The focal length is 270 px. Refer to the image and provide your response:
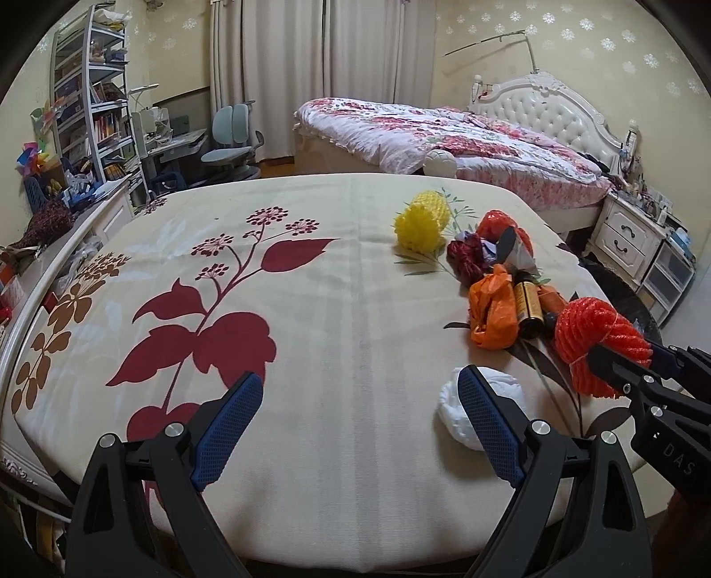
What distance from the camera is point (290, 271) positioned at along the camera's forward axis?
25.0 cm

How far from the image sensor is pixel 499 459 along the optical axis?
68 millimetres

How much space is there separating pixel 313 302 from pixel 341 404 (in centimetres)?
9.2

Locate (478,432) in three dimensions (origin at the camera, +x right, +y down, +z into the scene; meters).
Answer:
(0.046, 0.051, 0.088)

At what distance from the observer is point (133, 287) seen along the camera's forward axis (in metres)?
0.232

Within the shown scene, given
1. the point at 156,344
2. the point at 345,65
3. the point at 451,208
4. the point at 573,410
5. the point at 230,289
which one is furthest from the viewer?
the point at 345,65

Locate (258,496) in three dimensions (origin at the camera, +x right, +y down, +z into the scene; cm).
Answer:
(-5.4, 10.7, 11.3)

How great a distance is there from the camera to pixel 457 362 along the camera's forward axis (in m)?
0.181

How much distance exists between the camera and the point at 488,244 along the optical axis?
25.7cm

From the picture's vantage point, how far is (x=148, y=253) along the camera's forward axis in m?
0.281

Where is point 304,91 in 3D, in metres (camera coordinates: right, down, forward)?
(-0.541, -2.133, 2.167)

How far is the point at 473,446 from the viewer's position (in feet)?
0.407

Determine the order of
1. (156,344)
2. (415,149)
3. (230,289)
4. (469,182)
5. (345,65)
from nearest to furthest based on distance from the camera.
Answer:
(156,344)
(230,289)
(469,182)
(415,149)
(345,65)

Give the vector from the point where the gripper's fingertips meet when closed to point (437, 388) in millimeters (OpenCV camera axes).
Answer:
(53, 24, 36)

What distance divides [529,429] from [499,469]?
0.016 m

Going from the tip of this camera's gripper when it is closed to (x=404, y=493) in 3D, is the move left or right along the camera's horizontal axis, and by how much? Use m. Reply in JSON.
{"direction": "right", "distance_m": 0.026}

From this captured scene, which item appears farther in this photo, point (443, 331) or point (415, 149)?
point (415, 149)

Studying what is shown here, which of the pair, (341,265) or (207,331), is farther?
(341,265)

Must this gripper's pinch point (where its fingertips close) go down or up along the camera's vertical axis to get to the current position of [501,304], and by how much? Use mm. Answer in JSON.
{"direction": "up", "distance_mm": 31}

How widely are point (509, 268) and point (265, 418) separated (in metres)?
0.224

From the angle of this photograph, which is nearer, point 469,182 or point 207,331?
point 207,331

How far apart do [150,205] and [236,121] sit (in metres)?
2.107

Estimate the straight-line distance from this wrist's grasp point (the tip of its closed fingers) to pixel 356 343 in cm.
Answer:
6.2

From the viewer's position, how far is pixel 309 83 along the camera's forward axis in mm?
2128

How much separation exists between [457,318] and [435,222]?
94 mm

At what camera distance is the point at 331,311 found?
21.5 centimetres

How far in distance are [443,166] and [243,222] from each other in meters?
0.552
